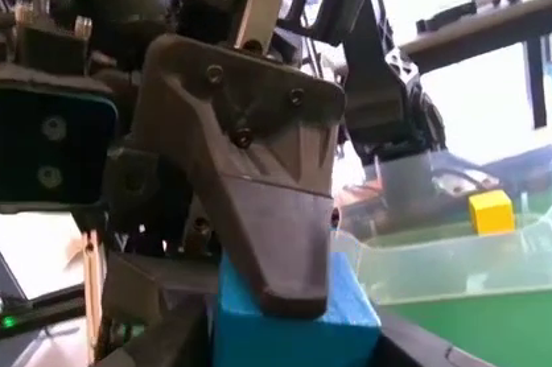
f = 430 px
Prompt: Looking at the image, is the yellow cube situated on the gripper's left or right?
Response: Horizontally, the yellow cube is offset from the gripper to the right.

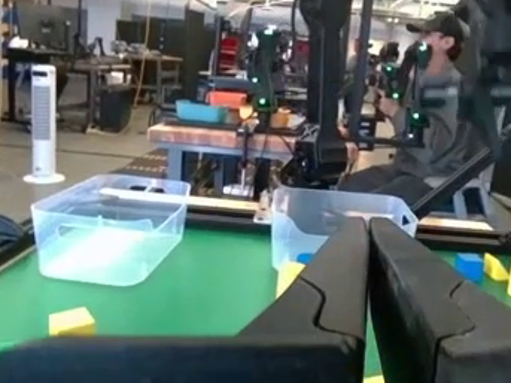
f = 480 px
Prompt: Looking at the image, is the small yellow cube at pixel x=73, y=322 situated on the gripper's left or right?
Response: Horizontally, the small yellow cube at pixel x=73, y=322 is offset from the gripper to the left.

